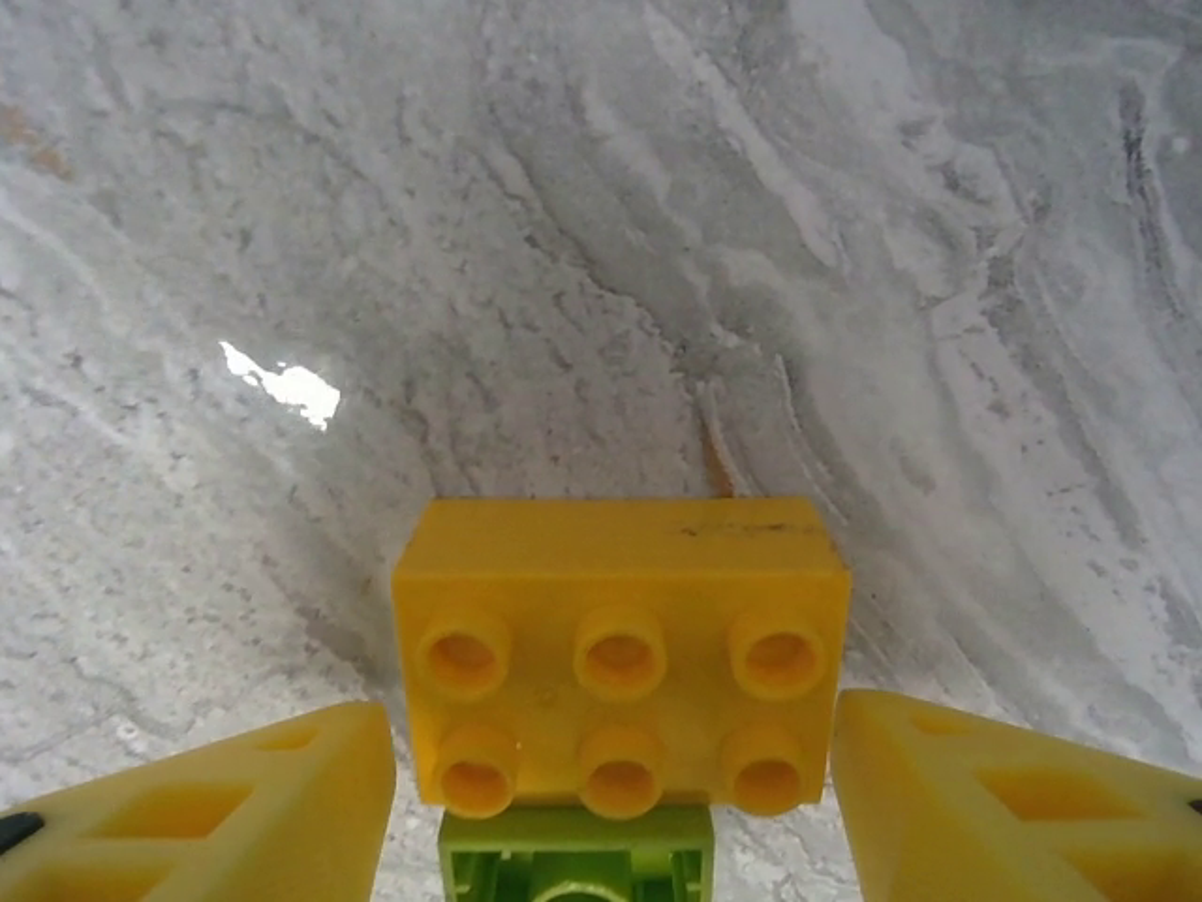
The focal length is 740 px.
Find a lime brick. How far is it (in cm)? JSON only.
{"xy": [575, 861], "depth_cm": 8.8}
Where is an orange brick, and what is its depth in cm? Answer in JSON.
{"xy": [616, 602], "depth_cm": 7.6}
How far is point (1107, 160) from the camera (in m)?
0.078
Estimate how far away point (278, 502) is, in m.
0.093
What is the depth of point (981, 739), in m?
0.074
